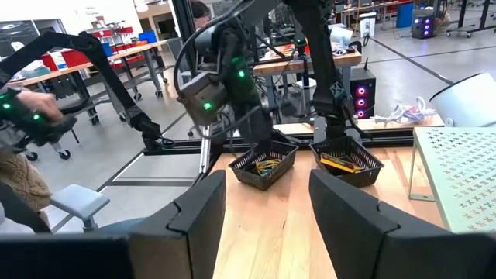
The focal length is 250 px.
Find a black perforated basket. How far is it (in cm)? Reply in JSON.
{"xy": [343, 148], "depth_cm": 65.7}
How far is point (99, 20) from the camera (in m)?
4.282
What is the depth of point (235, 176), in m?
0.676
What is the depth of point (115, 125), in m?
4.004
